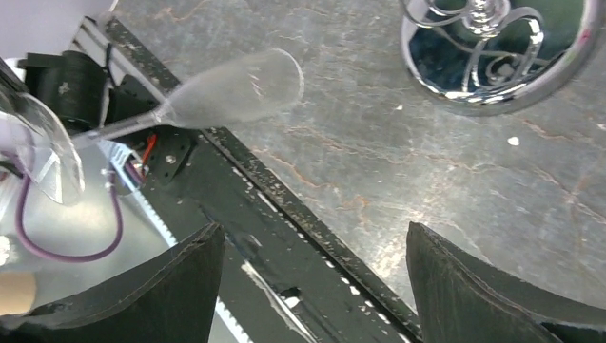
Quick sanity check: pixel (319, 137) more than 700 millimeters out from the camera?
No.

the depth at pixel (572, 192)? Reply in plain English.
Approximately 272 millimeters.

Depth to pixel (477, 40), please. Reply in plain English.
Looks like 311 millimeters.

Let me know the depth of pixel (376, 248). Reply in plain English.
That's 345 millimeters.

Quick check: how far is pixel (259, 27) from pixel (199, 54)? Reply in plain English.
Roughly 98 millimeters.

